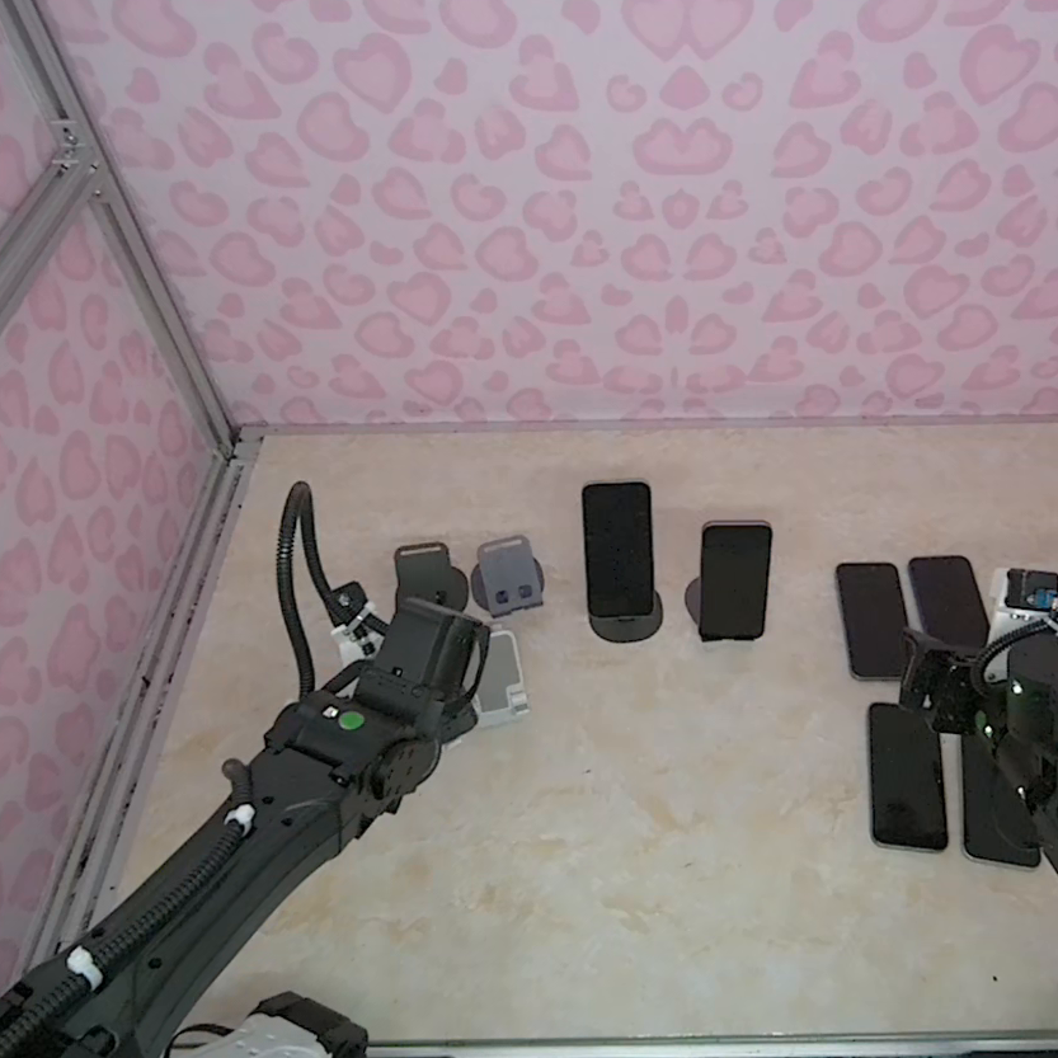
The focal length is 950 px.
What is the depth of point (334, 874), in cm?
87.1
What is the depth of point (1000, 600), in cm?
74.9
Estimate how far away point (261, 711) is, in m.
0.976
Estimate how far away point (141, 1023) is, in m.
0.426
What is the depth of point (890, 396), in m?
1.246
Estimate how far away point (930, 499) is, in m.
1.166
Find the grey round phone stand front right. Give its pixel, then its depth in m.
(507, 578), 1.028 m
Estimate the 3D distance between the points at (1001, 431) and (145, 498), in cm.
105.2
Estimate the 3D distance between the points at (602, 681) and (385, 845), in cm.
26.2
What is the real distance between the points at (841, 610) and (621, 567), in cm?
25.5
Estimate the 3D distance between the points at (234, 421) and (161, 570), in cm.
22.7
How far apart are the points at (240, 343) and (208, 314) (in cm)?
5.0
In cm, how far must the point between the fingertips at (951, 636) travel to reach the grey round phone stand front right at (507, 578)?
45.8
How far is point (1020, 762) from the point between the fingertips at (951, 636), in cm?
18.8
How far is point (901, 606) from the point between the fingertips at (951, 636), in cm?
19.5
